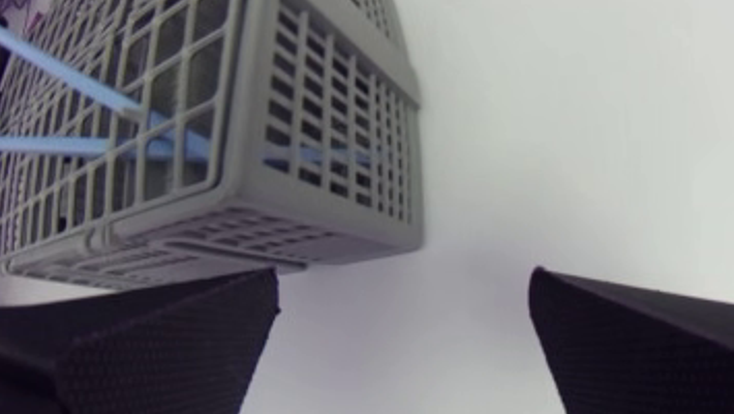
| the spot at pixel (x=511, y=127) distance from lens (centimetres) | 19 |
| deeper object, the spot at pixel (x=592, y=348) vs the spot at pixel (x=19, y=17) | spot at pixel (x=19, y=17) |
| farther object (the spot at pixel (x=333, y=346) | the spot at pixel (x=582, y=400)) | spot at pixel (x=333, y=346) |
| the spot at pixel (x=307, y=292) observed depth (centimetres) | 23 |
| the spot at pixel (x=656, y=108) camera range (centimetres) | 16 |
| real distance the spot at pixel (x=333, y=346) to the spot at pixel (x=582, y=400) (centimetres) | 15 |
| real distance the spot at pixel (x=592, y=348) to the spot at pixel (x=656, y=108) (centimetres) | 13 |
